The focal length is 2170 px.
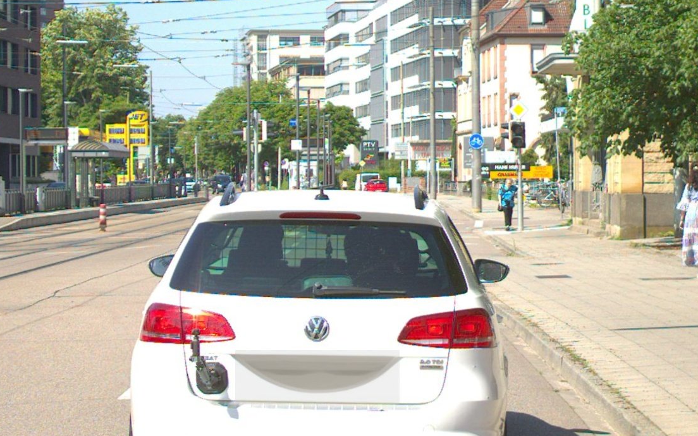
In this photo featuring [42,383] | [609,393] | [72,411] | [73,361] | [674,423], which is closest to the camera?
[674,423]

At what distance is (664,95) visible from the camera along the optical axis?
147 feet

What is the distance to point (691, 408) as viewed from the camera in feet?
42.7

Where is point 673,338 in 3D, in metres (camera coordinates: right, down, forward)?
(2.74, 1.01, 18.28)

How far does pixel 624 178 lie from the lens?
52.3 m

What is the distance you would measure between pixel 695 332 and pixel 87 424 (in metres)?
7.63

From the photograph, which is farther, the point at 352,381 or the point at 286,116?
the point at 286,116

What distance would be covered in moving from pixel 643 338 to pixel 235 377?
32.4 feet

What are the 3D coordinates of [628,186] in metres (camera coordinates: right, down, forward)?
(6.72, -0.75, 51.90)

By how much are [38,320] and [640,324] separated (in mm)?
6674

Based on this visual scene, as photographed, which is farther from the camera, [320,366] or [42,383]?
[42,383]

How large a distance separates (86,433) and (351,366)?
3.89 metres

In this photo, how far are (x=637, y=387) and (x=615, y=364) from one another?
1.63 metres

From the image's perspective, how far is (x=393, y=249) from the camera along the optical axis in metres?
9.19

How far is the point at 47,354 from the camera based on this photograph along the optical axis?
18.3m

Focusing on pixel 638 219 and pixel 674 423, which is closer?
pixel 674 423

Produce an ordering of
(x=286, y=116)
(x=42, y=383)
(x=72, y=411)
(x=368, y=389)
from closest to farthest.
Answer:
(x=368, y=389) < (x=72, y=411) < (x=42, y=383) < (x=286, y=116)

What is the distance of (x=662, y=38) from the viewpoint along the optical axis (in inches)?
1648

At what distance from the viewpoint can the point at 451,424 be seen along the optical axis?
901 centimetres

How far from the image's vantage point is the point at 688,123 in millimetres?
43155

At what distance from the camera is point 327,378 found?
9076 millimetres

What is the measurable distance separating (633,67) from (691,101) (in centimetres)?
135

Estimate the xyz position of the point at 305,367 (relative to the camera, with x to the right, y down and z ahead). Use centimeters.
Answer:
(-18, 62, 906)
